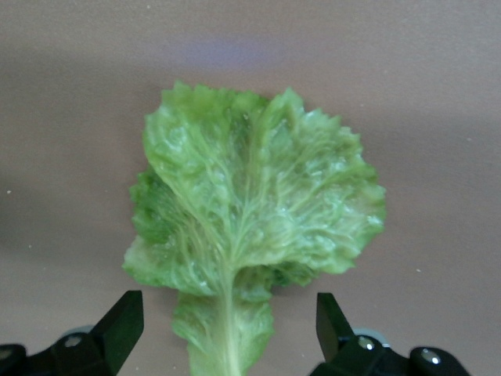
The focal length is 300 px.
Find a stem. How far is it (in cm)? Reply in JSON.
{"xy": [232, 345], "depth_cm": 15.0}
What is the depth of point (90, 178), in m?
0.148
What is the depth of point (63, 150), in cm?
14.3
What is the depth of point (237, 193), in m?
0.131
